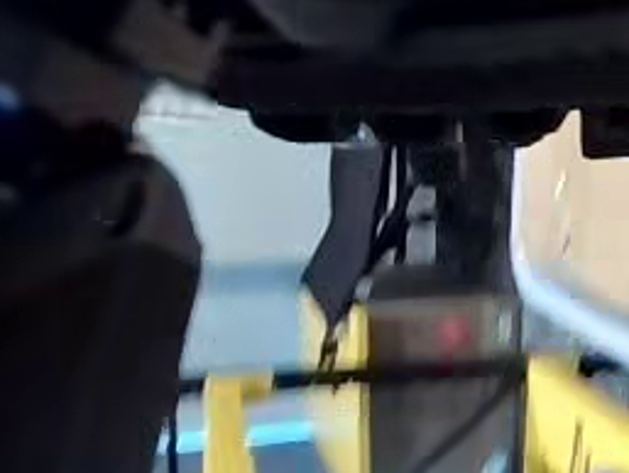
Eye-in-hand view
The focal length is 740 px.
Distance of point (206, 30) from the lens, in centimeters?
The depth of point (206, 30) is 6.5cm.
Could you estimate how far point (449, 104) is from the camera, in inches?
In camera coordinates, point (449, 104) has a depth of 3.1in.
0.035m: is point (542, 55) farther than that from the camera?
yes
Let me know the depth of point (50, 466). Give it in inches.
In camera coordinates, point (50, 466) has a depth of 2.5in.
